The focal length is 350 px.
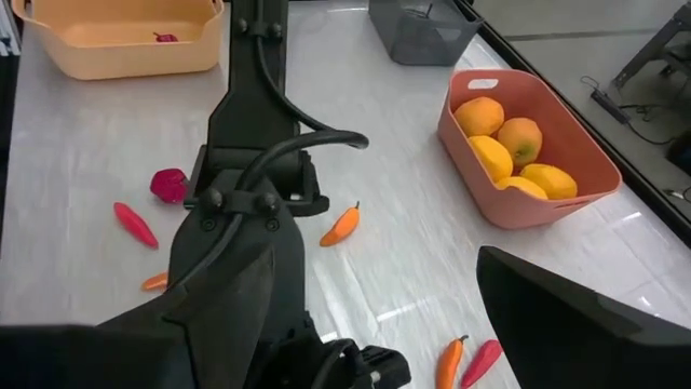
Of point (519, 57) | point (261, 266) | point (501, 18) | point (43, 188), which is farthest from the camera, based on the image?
point (501, 18)

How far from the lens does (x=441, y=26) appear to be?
0.52m

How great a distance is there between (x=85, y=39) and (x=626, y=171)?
2.526ft

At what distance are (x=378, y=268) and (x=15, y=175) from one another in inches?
14.11

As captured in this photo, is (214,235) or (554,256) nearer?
(214,235)

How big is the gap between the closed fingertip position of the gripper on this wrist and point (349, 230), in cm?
25.1

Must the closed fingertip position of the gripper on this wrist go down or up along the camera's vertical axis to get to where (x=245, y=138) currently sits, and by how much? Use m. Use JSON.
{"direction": "up", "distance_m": 0.058}

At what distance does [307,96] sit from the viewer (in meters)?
0.48

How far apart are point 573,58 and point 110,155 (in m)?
3.09

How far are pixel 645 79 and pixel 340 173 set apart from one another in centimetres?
315.7

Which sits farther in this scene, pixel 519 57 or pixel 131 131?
pixel 519 57

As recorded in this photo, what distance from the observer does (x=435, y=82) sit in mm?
557

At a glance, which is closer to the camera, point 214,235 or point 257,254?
point 257,254

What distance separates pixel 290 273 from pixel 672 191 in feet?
8.04

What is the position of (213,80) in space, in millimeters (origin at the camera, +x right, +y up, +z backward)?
(-178, 154, -460)

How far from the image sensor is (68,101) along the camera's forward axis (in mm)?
394

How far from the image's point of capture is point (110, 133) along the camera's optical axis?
37.9 centimetres

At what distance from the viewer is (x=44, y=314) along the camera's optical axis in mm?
270

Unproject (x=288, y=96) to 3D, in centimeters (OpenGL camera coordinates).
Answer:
(-8.0, 13.6, -47.1)

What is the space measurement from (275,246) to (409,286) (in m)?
0.21

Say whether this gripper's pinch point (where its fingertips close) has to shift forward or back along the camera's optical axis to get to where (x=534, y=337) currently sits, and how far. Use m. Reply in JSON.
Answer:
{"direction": "back", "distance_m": 0.029}

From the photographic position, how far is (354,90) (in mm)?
508

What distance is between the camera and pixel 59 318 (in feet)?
0.89

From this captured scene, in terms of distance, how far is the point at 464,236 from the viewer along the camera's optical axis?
39.4 centimetres

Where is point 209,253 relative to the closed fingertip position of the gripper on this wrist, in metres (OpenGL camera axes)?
(-0.076, -0.008, -0.055)

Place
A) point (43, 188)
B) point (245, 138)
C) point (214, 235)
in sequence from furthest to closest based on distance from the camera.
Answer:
1. point (43, 188)
2. point (245, 138)
3. point (214, 235)

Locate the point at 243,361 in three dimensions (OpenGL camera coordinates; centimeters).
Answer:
(-2.5, -3.9, -8.3)
